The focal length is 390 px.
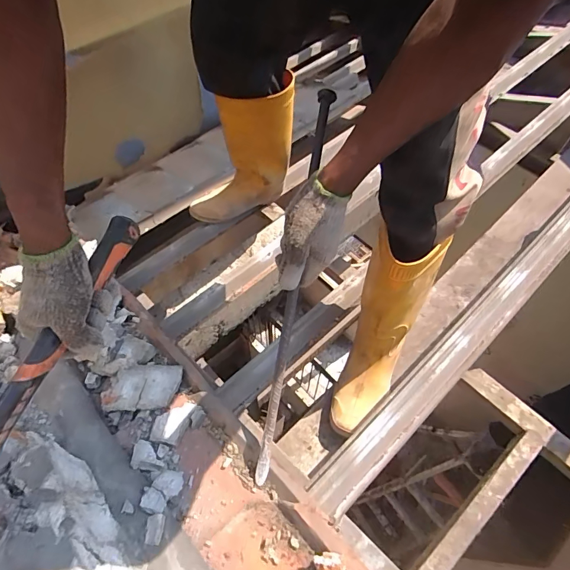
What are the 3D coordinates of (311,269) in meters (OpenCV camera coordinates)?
(0.033, -0.018, 0.485)

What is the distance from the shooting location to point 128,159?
4.429 ft

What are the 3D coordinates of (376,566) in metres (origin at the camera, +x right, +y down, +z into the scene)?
(0.109, 0.333, 0.449)

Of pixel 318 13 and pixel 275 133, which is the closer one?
pixel 318 13

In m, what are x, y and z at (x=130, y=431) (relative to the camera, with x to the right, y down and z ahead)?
(-0.226, 0.215, 0.557)

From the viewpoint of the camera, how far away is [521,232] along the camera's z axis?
99.4cm

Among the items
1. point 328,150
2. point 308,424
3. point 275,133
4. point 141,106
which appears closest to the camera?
point 308,424

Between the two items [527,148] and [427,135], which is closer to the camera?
[427,135]

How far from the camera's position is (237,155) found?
897 mm

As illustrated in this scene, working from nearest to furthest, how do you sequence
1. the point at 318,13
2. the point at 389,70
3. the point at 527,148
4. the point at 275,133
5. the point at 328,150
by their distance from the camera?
the point at 389,70 → the point at 318,13 → the point at 275,133 → the point at 527,148 → the point at 328,150

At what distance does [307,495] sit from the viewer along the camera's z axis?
0.475m

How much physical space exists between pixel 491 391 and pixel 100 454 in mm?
1031

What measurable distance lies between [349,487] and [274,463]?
111 millimetres

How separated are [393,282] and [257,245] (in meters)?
0.657

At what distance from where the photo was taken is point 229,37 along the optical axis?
0.642 meters

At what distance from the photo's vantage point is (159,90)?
137.1cm

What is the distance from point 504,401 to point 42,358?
1.129 m

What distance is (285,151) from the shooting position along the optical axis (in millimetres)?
893

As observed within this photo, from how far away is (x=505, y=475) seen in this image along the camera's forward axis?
97.2 centimetres

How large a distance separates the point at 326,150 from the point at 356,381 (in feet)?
2.575

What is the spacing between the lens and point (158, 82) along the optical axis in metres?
1.360

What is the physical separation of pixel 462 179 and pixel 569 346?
1294 millimetres

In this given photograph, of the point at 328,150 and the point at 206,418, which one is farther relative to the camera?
the point at 328,150
